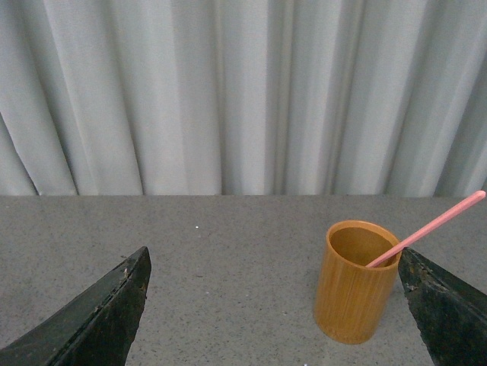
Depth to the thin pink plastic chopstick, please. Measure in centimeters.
27.2 cm.
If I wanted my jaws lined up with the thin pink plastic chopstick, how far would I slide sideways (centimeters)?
Right 19.8 cm.
